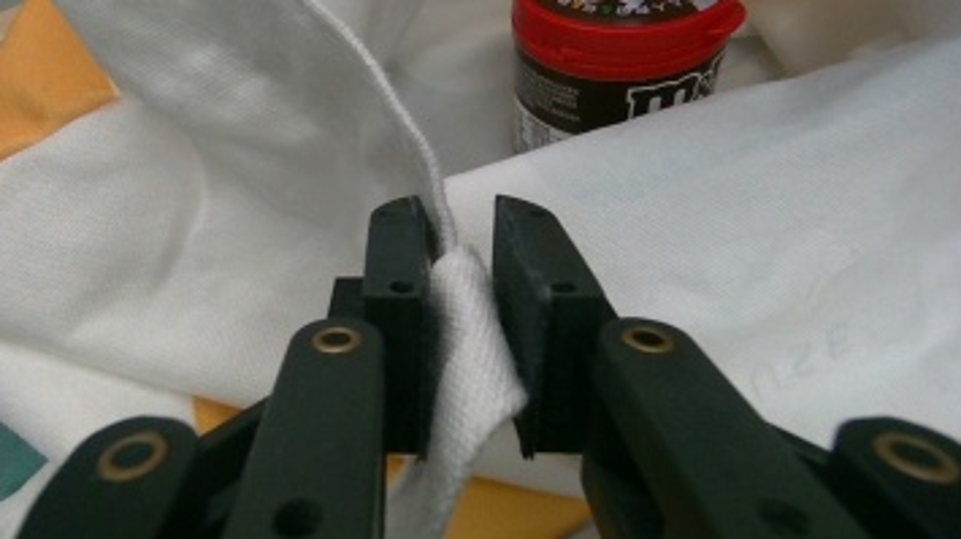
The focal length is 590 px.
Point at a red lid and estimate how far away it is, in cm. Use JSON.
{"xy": [626, 4], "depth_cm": 15.6}
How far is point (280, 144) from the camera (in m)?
0.129
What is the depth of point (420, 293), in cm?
7.6
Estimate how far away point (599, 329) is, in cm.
7.3
